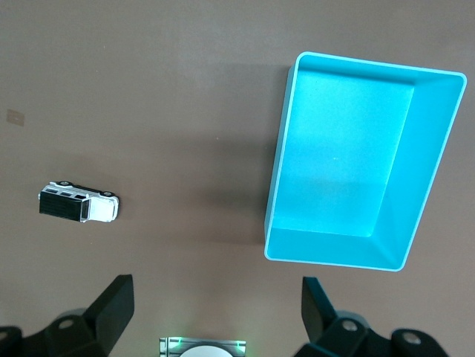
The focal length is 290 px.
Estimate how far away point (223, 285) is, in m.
0.61
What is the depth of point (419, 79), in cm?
45.0
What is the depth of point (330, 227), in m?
0.57
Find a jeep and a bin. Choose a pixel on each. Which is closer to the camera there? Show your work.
Jeep: at (79, 204), depth ~ 49.5 cm
Bin: at (438, 149), depth ~ 42.3 cm
Compare the depths: 42.3 < 49.5
Closer: bin
